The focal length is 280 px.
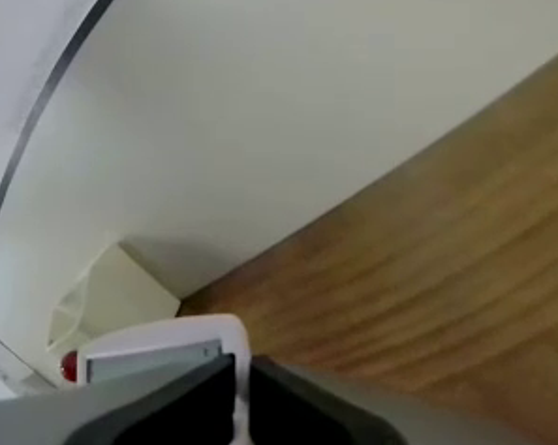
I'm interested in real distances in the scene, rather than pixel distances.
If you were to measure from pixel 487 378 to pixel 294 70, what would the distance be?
20.4 cm

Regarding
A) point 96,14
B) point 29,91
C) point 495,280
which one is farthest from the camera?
point 29,91

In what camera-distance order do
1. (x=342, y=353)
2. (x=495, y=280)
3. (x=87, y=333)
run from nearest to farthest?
1. (x=495, y=280)
2. (x=342, y=353)
3. (x=87, y=333)

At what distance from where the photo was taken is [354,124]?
0.21 metres

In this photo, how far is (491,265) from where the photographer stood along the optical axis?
0.11 meters

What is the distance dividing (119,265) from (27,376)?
24.61 inches

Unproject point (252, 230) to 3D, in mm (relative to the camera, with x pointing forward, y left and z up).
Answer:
(259, 24, -7)

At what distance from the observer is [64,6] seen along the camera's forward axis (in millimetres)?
201

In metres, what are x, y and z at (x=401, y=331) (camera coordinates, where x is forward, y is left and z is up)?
(0.120, -0.055, -0.049)

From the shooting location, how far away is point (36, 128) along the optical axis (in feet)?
0.71

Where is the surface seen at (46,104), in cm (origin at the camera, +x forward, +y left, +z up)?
(20.5, 21.9, 11.3)

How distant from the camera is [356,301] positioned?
5.96 inches

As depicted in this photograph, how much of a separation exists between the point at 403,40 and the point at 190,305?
302mm

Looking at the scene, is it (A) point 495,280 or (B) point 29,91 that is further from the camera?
(B) point 29,91

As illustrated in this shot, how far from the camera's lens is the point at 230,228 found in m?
0.26

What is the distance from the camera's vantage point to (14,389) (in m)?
0.43

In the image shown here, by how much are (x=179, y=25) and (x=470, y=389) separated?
262 millimetres

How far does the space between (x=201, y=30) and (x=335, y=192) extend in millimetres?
163

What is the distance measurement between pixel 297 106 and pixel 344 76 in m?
0.04

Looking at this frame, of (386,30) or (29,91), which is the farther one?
(29,91)

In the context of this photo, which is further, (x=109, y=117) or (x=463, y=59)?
(x=109, y=117)

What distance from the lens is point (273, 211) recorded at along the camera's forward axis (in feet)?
0.81

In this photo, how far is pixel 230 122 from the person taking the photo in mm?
210
